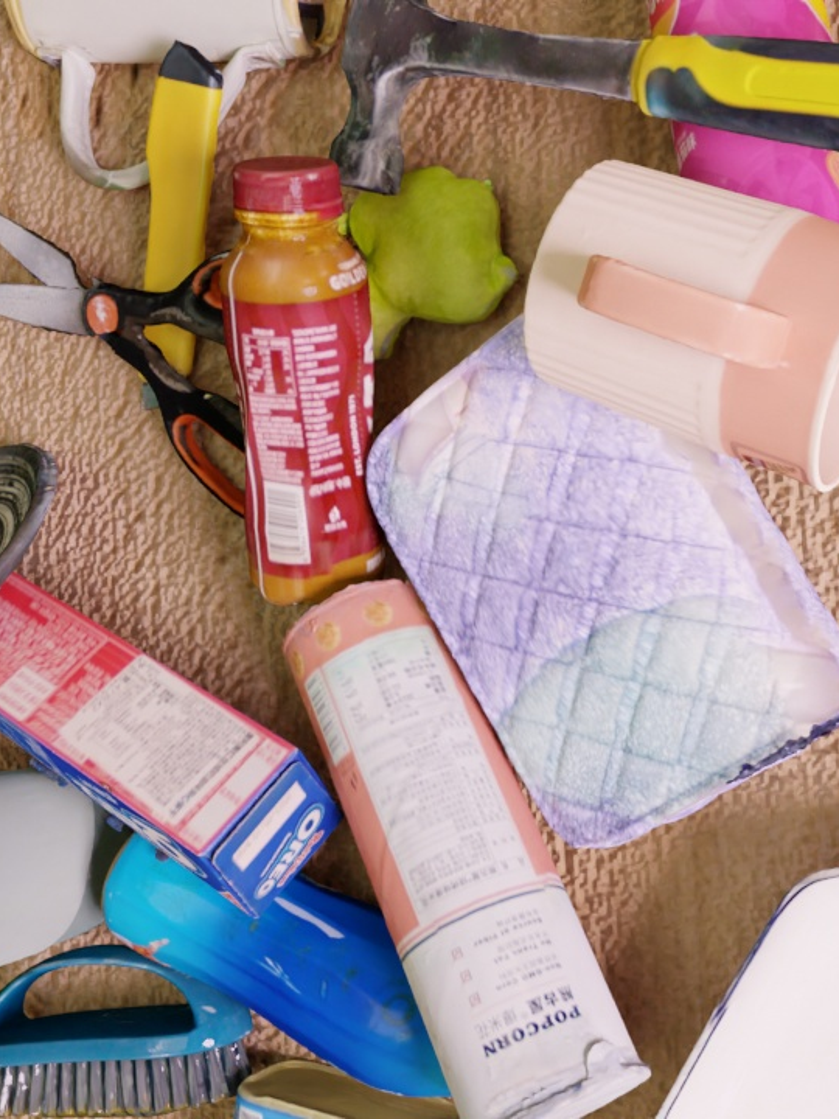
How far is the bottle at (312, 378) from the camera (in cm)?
57.0
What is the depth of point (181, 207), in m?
0.636
